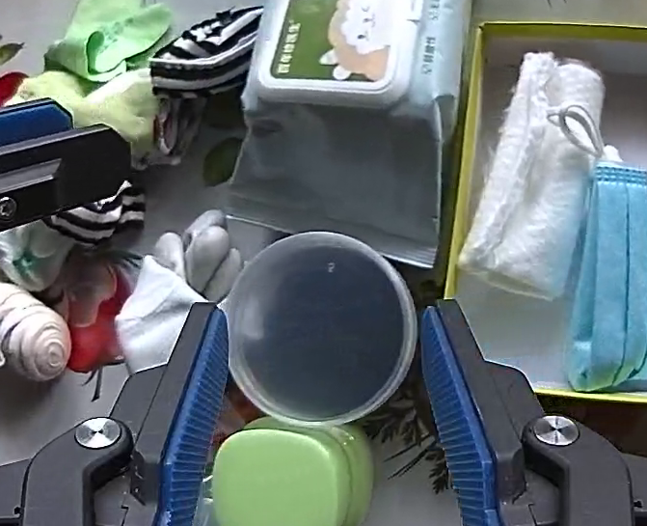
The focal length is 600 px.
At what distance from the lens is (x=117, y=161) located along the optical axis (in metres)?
0.142

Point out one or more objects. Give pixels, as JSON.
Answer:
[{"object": "clear tub", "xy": [322, 330]}]

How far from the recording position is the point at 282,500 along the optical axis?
201 mm

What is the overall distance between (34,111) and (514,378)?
0.141 meters

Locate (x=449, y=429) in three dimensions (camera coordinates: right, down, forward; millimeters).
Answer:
(22, 30, 100)

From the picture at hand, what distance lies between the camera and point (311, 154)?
237mm

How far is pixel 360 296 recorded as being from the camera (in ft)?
0.686

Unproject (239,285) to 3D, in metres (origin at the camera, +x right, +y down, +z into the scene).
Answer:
(-0.031, 0.009, 0.221)

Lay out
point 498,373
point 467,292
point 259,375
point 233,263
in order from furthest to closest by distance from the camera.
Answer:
point 233,263 > point 467,292 > point 259,375 > point 498,373

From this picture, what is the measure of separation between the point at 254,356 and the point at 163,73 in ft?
0.471

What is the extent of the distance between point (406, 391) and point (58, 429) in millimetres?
195

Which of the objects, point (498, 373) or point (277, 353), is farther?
point (277, 353)

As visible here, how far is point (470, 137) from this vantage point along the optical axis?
0.236 metres

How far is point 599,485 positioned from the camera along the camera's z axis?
0.072 meters

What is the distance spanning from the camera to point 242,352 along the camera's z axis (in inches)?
8.52

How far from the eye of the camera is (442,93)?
0.215 m

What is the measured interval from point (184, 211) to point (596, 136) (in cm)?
20.4

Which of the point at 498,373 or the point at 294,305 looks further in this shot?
the point at 294,305
